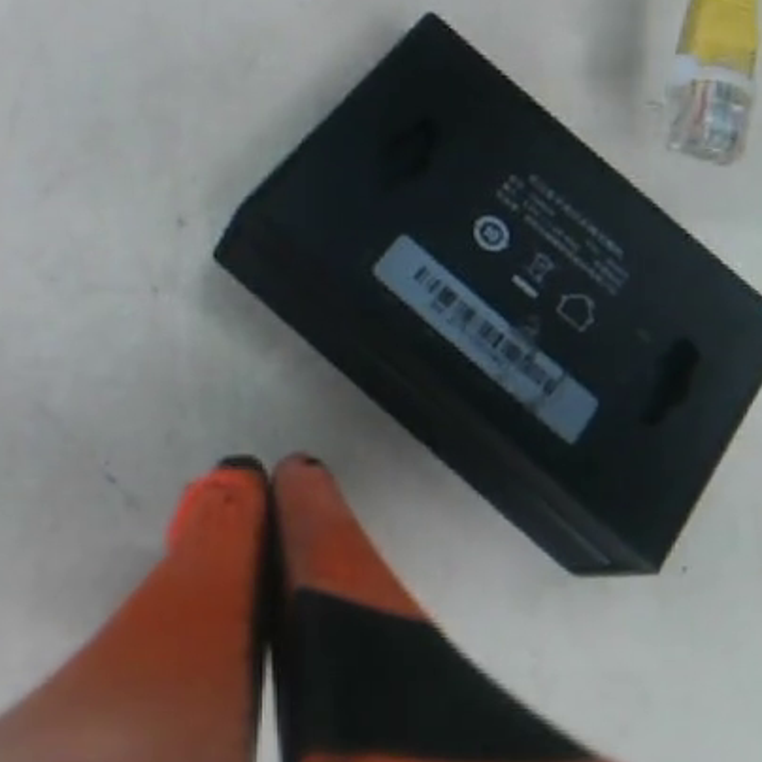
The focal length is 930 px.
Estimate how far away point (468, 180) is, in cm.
14.3
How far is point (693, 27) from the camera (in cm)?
17.3
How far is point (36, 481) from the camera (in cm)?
13.9
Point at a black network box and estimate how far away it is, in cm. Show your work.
Location: (463, 257)
Opposite edges: (317, 129), (710, 473)
Span in pixels = sqrt((710 - 317)^2 + (473 - 129)^2) = 522 px
Actual span: about 7.7 cm
Distance = focal length * actual span / span in pixels = 930 * 7.7 / 522 = 13.7 cm
